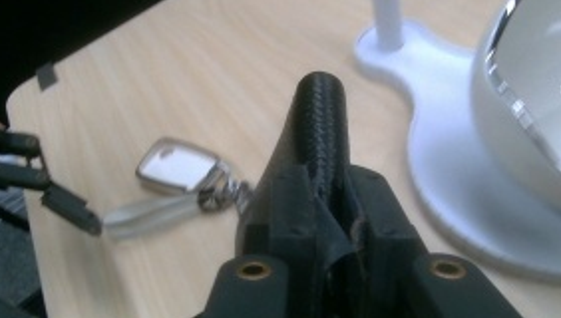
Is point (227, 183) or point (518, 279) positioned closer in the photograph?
point (518, 279)

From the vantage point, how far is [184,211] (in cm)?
31.3

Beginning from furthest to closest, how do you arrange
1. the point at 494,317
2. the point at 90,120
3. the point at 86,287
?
1. the point at 90,120
2. the point at 86,287
3. the point at 494,317

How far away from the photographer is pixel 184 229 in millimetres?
304

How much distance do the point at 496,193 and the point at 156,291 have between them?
219 millimetres

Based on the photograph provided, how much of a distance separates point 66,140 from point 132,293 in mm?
187

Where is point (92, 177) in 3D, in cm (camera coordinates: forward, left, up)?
(36.1, 15.8, -1.6)

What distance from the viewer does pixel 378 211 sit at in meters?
0.09

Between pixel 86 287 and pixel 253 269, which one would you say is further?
pixel 86 287

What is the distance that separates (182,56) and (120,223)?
0.19m

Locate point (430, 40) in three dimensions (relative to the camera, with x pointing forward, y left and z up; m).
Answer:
(0.332, -0.115, 0.091)

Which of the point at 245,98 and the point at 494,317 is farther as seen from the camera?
the point at 245,98

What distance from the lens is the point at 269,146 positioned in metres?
0.33

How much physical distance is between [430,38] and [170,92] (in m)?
0.23

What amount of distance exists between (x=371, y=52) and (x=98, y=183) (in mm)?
244

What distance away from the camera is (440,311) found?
0.202ft

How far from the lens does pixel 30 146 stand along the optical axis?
0.25 metres

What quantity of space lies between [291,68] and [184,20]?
0.543 feet

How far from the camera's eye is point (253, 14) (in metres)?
0.44

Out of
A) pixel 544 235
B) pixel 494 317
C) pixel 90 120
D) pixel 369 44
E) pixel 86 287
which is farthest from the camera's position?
pixel 90 120

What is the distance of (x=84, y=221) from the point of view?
9.93 inches

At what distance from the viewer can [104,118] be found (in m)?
0.40

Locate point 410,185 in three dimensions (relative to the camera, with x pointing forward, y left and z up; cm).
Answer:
(27.5, -8.3, -1.7)
